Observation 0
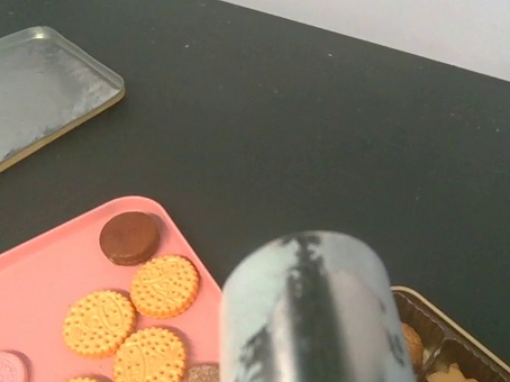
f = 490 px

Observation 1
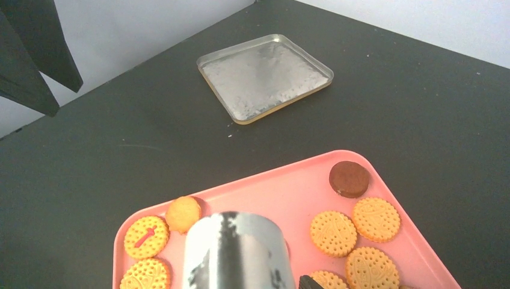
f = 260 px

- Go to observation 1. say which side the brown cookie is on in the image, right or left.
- right
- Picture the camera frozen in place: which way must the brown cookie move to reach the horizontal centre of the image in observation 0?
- right
